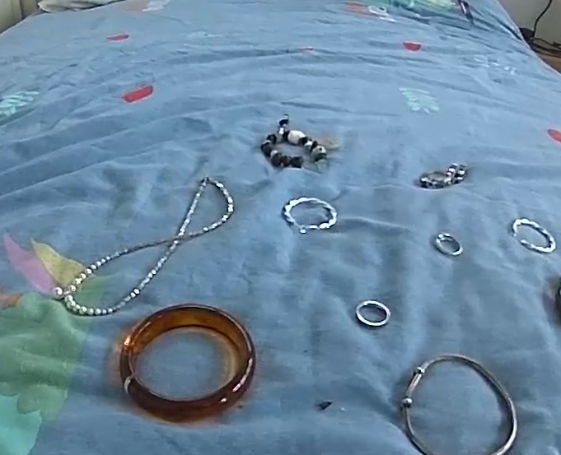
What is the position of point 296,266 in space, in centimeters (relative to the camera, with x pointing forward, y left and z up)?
(33.7, -1.0, -2.6)

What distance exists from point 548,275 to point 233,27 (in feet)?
2.54

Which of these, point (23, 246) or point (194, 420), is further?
point (23, 246)

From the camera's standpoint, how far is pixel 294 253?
0.35 m

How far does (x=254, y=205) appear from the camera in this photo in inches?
15.32

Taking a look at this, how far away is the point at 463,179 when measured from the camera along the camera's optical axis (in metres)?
0.45

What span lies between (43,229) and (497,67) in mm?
870

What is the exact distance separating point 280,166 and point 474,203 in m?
0.17

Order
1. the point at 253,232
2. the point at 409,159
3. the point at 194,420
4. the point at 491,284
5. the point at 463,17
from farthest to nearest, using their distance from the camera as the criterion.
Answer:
1. the point at 463,17
2. the point at 409,159
3. the point at 253,232
4. the point at 491,284
5. the point at 194,420

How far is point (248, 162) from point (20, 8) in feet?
6.42

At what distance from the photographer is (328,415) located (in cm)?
24.7

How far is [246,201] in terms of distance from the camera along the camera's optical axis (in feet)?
1.29

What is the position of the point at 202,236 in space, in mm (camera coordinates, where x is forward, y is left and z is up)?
(358, 55, -6)

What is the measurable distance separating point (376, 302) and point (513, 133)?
0.40 meters

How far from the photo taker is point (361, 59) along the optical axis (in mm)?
770

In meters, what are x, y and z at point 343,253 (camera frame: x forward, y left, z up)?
(0.350, -0.043, -0.017)

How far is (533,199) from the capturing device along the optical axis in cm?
44.3

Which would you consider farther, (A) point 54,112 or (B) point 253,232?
(A) point 54,112

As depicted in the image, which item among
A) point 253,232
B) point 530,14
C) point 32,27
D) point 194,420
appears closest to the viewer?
point 194,420

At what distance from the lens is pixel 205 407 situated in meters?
0.24

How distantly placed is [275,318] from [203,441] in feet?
0.30

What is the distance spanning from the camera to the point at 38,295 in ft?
1.00

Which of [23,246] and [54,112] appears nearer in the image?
[23,246]
